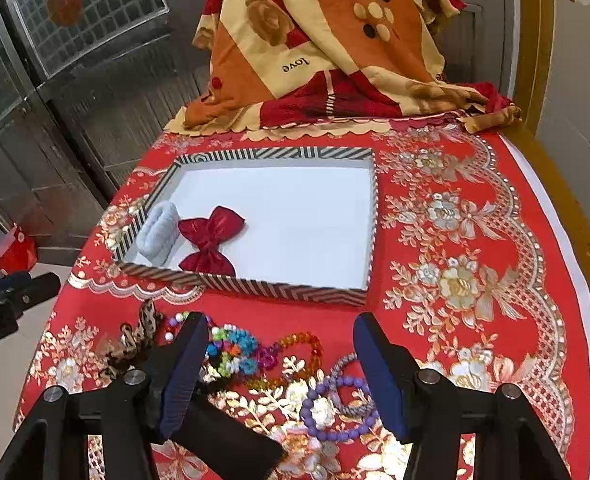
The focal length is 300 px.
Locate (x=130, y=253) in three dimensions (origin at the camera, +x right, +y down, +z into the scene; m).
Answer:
(-0.236, 0.019, 0.379)

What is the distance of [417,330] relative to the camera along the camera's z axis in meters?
0.27

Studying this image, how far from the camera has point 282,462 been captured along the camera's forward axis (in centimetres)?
20.6

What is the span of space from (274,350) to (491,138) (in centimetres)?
51.4

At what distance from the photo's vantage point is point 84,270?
386mm

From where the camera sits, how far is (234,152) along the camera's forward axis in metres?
0.45

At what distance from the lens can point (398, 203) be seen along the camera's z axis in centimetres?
37.7

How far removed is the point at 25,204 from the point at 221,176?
1.94 m

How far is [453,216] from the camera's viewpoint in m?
0.34

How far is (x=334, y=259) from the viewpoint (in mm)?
334

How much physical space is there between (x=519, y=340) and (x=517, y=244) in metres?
0.13

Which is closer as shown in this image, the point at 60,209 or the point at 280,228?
the point at 280,228

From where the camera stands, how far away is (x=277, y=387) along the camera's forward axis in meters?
0.25

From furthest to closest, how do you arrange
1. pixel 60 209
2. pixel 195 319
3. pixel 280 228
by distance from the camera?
pixel 60 209
pixel 280 228
pixel 195 319

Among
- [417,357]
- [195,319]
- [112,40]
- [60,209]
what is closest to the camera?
[195,319]

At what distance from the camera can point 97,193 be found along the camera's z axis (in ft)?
3.89

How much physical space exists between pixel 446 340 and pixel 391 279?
9.0cm

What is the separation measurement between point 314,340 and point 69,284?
1.269 feet

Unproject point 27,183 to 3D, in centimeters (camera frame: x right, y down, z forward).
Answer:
(-158.3, -34.8, 120.1)

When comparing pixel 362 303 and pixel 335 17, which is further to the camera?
pixel 335 17

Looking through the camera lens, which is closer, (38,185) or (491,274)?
(491,274)

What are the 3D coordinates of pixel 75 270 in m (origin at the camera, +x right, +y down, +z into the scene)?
(-0.353, 0.049, 0.380)

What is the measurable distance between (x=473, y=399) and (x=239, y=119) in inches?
23.55
